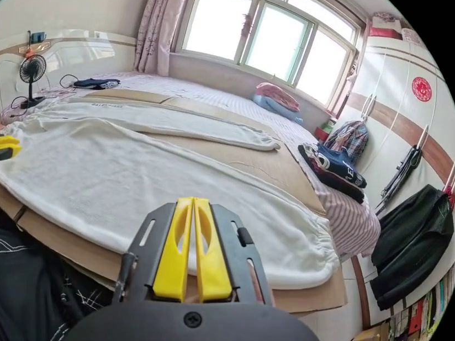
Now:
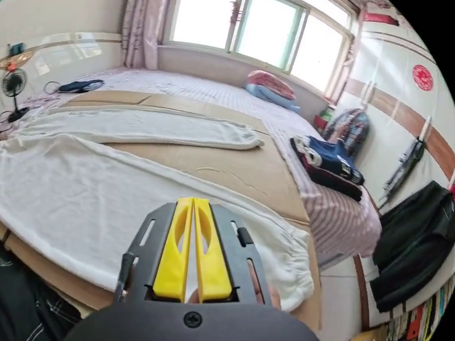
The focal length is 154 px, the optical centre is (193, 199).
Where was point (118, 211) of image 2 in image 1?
[166, 189]
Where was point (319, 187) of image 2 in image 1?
[327, 188]
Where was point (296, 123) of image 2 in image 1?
[301, 133]
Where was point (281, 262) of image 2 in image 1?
[311, 241]
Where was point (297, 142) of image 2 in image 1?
[306, 148]
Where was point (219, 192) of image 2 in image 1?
[254, 181]
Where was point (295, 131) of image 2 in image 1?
[301, 140]
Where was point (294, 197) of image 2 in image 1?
[311, 192]
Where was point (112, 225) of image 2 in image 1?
[162, 201]
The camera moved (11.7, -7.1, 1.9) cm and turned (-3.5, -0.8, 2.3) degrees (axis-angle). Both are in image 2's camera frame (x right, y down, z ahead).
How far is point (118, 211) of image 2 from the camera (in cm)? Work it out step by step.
In image 1: (166, 189)
Lens distortion: too large to triangulate
Depth ≈ 34.1 cm
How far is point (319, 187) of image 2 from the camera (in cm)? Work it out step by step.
In image 1: (327, 188)
Lens distortion: too large to triangulate
Depth ≈ 62.8 cm
